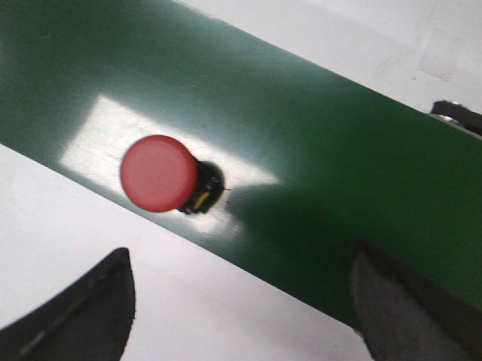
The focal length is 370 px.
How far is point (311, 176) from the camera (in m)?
0.250
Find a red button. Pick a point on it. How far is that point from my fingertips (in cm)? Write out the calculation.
Where the fingertips would meet: at (248, 273), depth ≈ 11.7 cm
Red button: at (169, 173), depth ≈ 11.7 cm
Forward = object depth - fingertip depth = 11.7 - 11.7 = 0.0 cm
Right of the fingertips ≈ -2.5 cm
Down from the fingertips ≈ -3.1 cm
Distance = √(forward² + right² + down²) = √(0.0² + (-2.5)² + (-3.1)²) = 4.0 cm
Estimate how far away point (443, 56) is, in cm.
31.7
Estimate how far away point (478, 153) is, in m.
0.243
